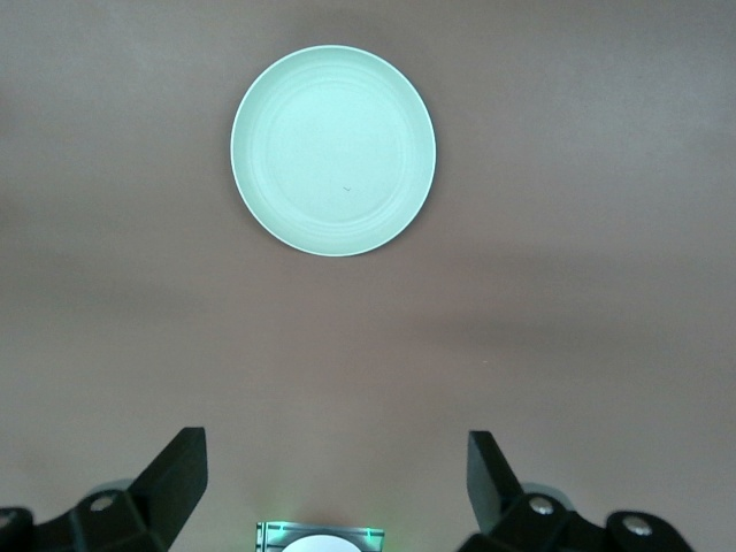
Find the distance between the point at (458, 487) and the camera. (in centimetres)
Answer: 65.6
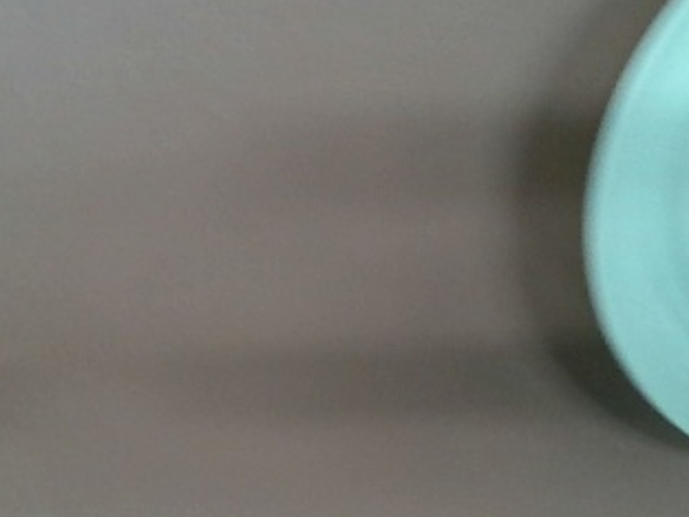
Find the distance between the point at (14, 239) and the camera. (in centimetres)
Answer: 32.7
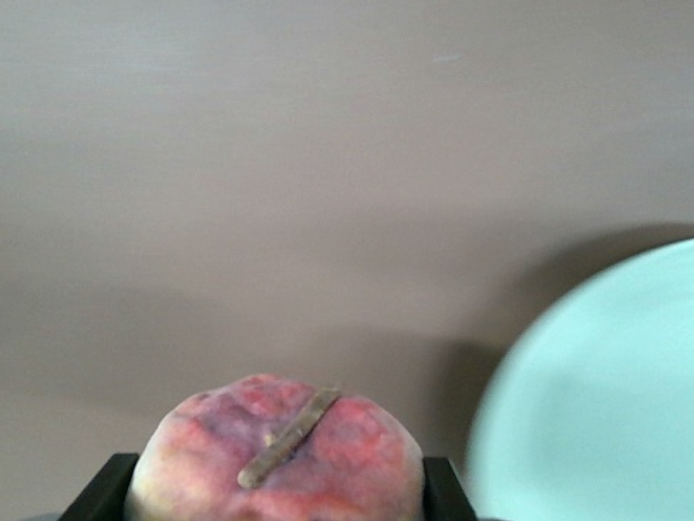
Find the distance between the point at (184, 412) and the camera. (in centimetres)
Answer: 13.3
